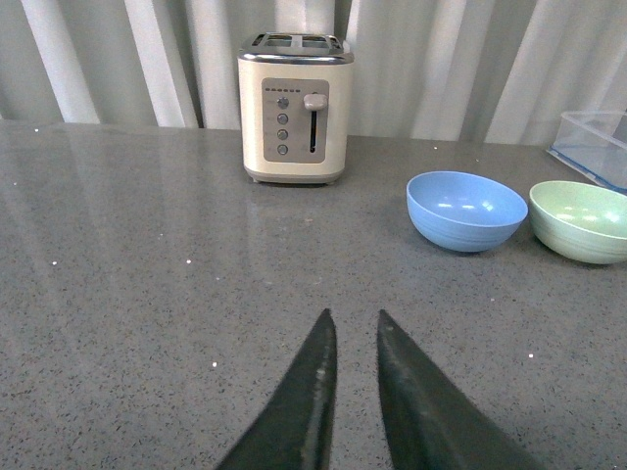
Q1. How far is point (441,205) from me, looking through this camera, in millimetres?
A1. approx. 510 mm

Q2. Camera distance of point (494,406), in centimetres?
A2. approx. 28.3 cm

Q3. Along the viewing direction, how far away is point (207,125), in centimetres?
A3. approx. 78.6 cm

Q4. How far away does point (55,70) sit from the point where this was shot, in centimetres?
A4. approx. 73.1 cm

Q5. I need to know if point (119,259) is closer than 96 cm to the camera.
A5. yes

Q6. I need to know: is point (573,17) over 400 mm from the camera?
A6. yes

